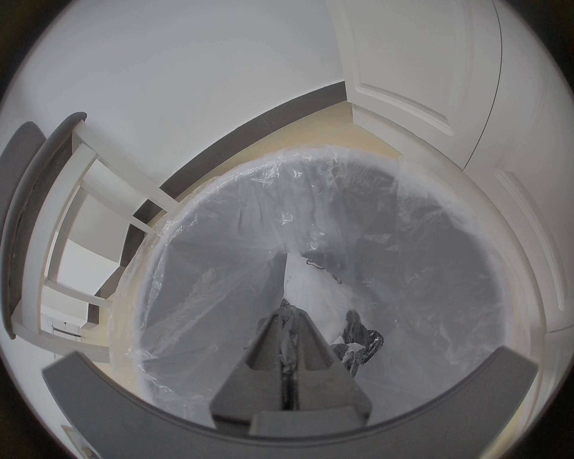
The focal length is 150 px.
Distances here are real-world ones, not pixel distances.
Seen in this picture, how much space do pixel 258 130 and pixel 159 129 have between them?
393 millimetres

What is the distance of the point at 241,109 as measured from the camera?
1.576ft

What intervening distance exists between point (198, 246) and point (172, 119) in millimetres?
605

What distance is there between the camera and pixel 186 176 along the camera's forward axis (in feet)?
1.938

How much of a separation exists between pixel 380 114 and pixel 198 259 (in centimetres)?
50.6

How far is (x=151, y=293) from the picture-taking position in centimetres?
9.3

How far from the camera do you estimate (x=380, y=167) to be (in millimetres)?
72

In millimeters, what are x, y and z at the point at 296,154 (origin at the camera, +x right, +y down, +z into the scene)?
(6, -49, 94)

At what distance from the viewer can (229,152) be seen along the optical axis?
59.6 centimetres

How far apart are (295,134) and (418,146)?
1.384 ft

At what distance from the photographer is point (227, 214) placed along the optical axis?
0.401 ft

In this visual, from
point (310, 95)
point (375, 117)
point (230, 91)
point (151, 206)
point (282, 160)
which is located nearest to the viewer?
point (282, 160)

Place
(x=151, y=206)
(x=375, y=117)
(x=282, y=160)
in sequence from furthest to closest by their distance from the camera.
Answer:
(x=151, y=206), (x=375, y=117), (x=282, y=160)

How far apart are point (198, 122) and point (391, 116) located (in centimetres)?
62.5

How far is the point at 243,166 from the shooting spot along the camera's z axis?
10.8cm

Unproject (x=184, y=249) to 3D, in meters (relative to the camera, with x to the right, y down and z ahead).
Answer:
(-0.087, 0.016, 0.115)

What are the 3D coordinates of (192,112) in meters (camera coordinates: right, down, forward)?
(-0.341, -0.423, 0.417)

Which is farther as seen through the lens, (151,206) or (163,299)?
(151,206)

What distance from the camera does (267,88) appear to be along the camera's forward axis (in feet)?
1.464

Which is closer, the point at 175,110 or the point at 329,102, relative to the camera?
the point at 175,110

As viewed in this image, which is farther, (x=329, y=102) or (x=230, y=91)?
(x=329, y=102)

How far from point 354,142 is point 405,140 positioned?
158 mm

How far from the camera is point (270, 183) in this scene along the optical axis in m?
0.110
